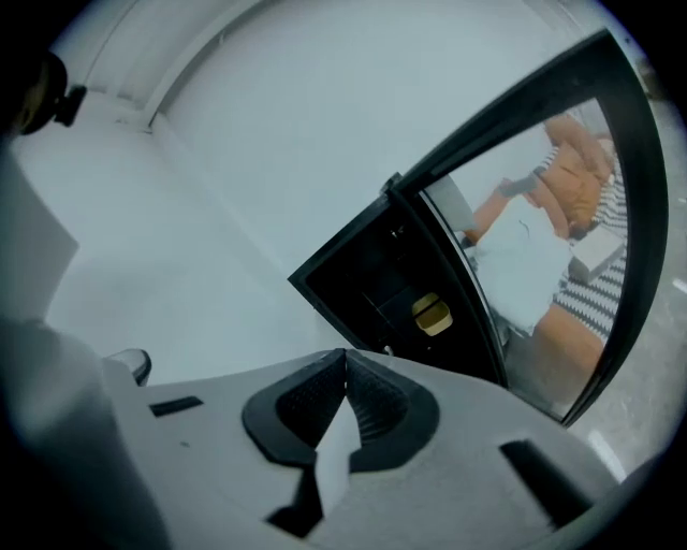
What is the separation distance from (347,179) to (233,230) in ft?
2.046

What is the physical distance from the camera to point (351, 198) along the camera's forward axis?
67.0cm

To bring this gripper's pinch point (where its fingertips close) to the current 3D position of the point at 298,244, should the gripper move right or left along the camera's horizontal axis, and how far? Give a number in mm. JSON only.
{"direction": "left", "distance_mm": 207}

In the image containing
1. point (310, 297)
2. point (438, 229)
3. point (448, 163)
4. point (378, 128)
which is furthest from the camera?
point (378, 128)

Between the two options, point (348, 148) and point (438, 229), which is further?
point (348, 148)

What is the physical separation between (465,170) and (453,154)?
2.050 feet

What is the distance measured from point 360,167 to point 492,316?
0.735 metres

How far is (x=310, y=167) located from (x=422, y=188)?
0.570 m

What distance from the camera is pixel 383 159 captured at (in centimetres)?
61.3

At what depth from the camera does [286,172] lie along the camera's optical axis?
2.138 feet

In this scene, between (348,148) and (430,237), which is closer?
(430,237)

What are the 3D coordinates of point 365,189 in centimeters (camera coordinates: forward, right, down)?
(65.6, 9.0, -36.3)

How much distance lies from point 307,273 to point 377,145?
634 mm

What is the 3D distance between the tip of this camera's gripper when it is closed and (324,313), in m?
0.358

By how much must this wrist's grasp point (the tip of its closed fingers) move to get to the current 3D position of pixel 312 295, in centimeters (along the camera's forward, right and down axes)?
(33.7, -8.2, 1.1)

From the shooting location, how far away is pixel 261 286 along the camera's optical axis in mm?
793

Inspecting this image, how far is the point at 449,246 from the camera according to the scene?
1.017 ft

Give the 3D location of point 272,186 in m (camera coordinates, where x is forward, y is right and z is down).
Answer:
(0.671, -0.342, -0.408)

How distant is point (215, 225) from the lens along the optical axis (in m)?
0.731

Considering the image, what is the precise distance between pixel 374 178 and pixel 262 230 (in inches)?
22.50

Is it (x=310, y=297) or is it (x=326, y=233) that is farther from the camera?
(x=326, y=233)

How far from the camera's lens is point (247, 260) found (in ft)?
2.513

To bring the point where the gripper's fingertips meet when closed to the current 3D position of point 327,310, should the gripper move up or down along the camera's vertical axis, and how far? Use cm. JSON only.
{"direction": "down", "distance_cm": 5.5}

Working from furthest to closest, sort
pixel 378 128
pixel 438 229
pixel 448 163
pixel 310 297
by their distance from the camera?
pixel 378 128
pixel 310 297
pixel 438 229
pixel 448 163

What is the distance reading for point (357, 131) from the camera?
58.4 centimetres

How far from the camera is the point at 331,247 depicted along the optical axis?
41.2 centimetres

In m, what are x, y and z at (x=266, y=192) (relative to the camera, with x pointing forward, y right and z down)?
(0.680, -0.371, -0.381)
